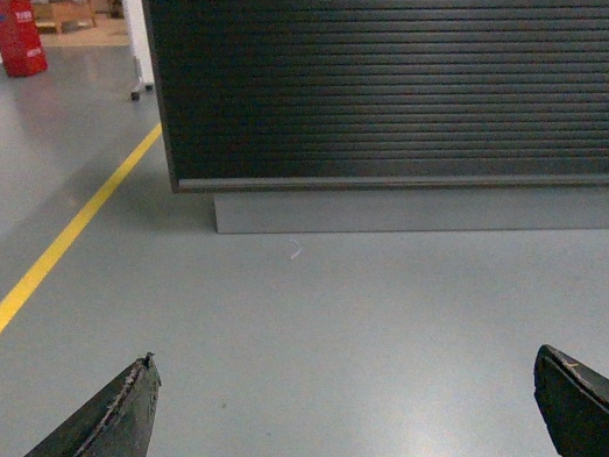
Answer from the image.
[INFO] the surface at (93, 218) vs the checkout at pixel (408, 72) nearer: the checkout at pixel (408, 72)
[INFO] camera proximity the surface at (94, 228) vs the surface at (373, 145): the surface at (373, 145)
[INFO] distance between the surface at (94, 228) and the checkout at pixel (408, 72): 37.6 inches
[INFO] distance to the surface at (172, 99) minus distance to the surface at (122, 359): 9.6 inches
